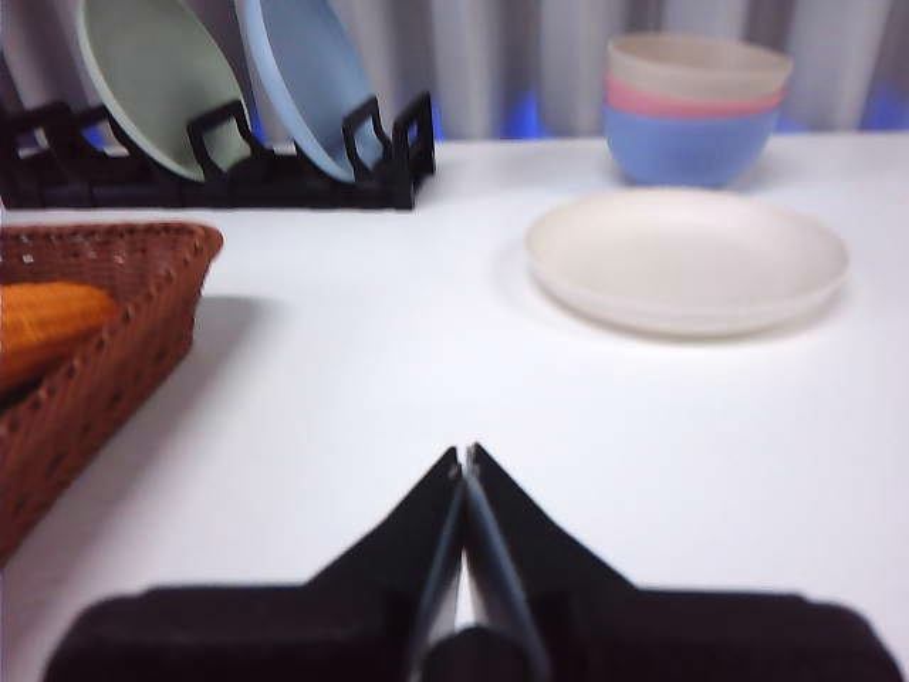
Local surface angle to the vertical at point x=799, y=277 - 53 deg
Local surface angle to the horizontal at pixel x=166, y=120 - 66 deg
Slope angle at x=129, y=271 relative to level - 64 deg
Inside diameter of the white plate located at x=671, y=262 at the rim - 18.8 centimeters
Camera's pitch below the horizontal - 32 deg
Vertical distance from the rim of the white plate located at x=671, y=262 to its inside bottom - 2.5 centimeters
